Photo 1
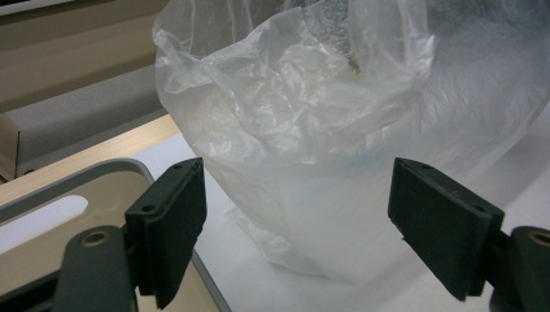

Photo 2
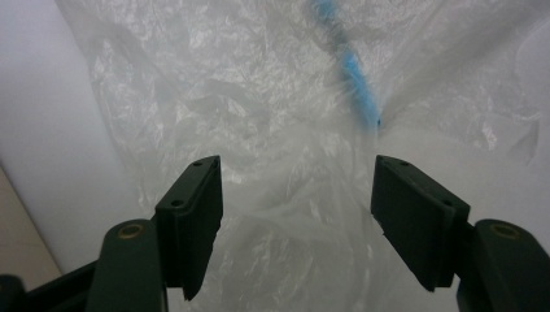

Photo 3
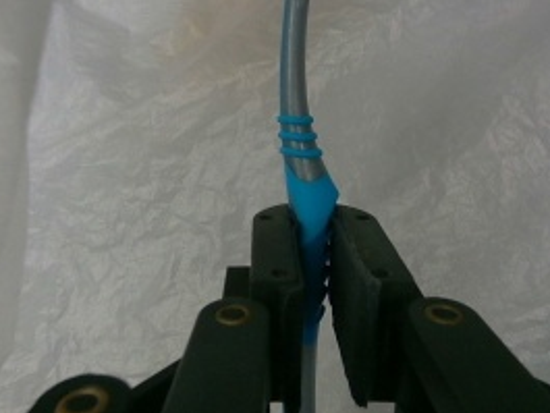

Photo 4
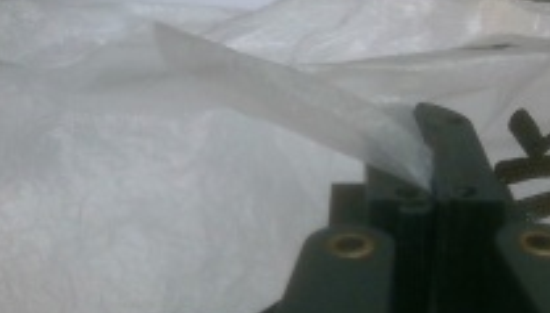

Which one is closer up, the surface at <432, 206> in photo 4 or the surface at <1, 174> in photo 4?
surface at <432, 206> in photo 4
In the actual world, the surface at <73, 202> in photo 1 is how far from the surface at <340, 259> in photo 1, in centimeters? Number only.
30.2
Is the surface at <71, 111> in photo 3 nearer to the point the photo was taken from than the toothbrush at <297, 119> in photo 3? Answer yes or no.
No.
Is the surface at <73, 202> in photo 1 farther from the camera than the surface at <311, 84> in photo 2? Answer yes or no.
Yes.
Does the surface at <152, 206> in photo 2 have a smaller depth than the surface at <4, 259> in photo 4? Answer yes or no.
Yes.
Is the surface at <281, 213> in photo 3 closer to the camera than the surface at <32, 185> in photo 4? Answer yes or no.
Yes.
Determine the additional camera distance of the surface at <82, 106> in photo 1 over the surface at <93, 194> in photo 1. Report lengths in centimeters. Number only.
165.5
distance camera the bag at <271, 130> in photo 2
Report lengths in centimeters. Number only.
16.1
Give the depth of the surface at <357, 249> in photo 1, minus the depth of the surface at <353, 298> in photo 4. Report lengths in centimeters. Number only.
18.3
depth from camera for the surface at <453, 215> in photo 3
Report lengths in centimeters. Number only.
16.9
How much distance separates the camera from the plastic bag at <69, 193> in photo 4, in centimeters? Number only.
22.9
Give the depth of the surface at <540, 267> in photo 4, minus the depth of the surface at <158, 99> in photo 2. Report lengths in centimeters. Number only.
-11.0
